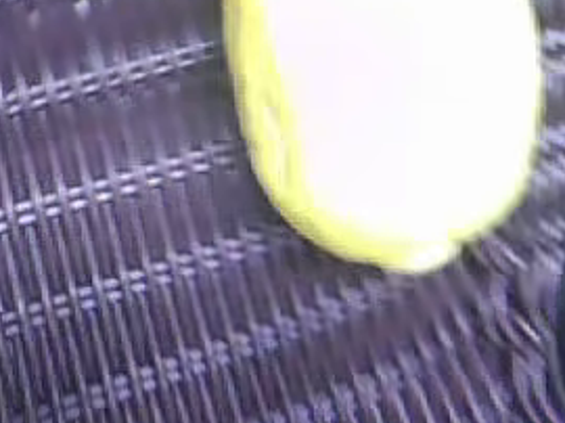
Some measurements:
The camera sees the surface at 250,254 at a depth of 237 mm.
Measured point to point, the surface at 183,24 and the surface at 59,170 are 43 mm apart.
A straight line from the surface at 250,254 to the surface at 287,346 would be 22 mm long.
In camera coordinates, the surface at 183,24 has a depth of 231 mm.
